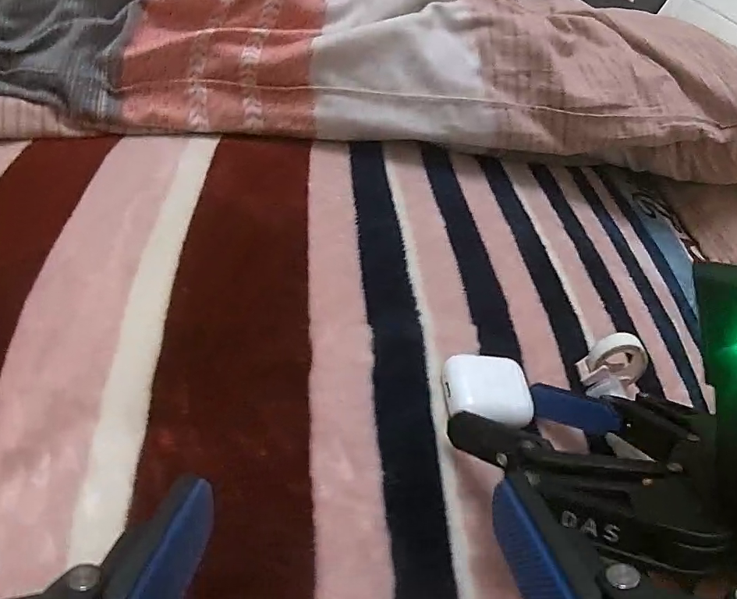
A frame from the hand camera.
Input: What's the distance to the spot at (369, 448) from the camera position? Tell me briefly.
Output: Its depth is about 210 millimetres.
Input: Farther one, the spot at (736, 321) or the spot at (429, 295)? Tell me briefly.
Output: I think the spot at (429, 295).
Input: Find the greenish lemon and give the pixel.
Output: This photo doesn't show any greenish lemon.
